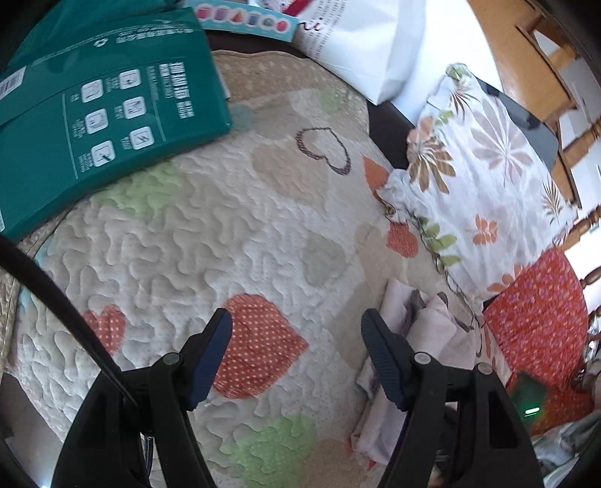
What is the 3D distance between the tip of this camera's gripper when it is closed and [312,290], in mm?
105

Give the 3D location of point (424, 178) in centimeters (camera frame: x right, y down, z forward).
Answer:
(23.8, -13.6, 37.0)

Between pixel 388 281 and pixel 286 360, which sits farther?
pixel 388 281

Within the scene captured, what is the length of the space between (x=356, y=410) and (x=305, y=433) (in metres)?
0.07

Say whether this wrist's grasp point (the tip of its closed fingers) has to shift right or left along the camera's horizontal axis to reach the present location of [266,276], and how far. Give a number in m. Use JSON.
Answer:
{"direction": "left", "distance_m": 0.028}

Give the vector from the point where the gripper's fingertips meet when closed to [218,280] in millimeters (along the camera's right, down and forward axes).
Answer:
(-65, -10, 55)

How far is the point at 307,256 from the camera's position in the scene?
248 millimetres

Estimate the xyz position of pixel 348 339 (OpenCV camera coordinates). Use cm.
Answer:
(5.7, 9.8, 23.9)

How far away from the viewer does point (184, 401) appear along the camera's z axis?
57mm

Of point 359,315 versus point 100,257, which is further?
point 359,315

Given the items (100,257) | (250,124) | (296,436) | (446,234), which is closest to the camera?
(100,257)

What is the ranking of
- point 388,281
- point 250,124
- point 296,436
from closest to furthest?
point 296,436
point 250,124
point 388,281

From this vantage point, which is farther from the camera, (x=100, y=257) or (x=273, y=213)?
(x=273, y=213)

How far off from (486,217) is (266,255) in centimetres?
43.5

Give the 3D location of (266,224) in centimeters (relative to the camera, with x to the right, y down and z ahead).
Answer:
(-3.1, -2.7, 23.3)

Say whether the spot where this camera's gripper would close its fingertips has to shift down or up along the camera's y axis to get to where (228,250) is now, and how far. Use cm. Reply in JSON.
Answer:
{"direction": "up", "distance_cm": 3.5}

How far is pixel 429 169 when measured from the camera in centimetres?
36.1

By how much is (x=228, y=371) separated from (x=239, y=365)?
0.036 ft

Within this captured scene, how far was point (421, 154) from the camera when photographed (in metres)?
0.37

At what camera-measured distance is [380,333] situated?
0.09 meters

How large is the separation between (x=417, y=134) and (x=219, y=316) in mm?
494

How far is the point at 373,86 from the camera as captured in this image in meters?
0.39

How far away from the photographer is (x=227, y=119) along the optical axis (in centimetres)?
21.6

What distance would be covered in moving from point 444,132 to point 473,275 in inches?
11.91

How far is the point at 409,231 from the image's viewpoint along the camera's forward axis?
39.0 centimetres

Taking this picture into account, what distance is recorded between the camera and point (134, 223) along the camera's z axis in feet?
0.51

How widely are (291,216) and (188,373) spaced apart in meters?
0.21
